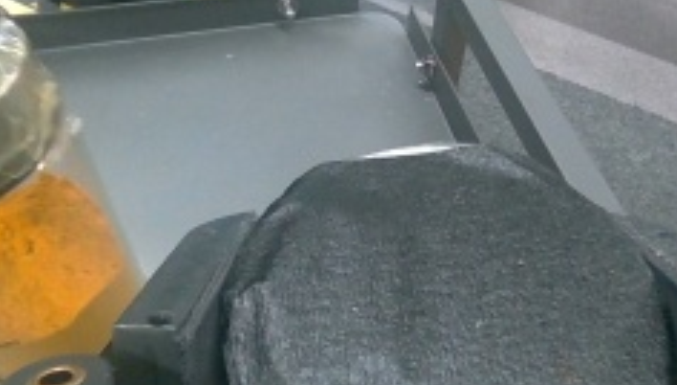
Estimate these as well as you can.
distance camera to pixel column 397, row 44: 13.2 in
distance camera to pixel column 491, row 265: 3.0 in
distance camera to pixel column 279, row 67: 12.6 in
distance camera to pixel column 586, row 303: 2.9 in
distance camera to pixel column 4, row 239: 5.9 in
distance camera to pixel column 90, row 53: 12.7 in
